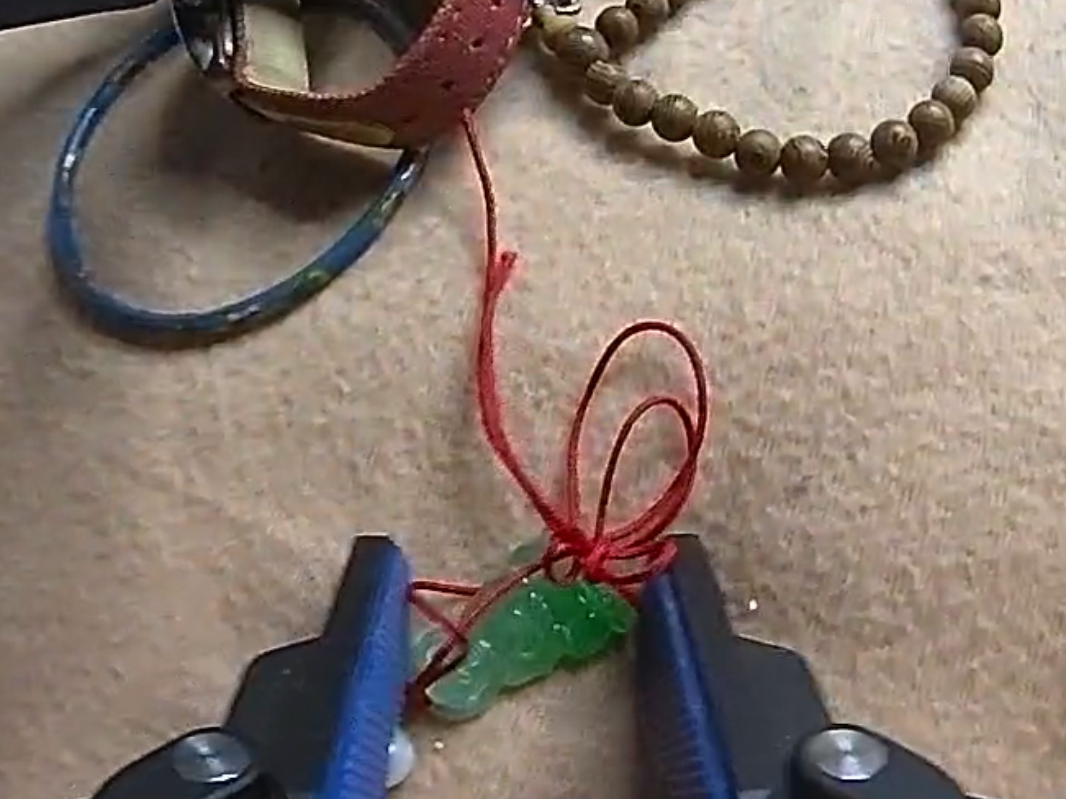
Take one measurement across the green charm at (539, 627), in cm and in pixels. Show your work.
Real size ≈ 2.4 cm
Opposite edges: (445, 672), (617, 592)
Size in the image = √((617 - 445)² + (672 - 592)²) = 190 px
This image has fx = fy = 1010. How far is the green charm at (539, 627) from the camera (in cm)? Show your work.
Depth = focal length · real size / size in the image = 1010 · 2.4 / 190 = 12.8 cm
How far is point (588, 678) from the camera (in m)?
0.117
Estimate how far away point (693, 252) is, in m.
0.135
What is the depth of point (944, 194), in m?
0.130
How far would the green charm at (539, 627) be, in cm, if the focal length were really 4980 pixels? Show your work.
Depth = focal length · real size / size in the image = 4980 · 2.4 / 190 = 62.9 cm
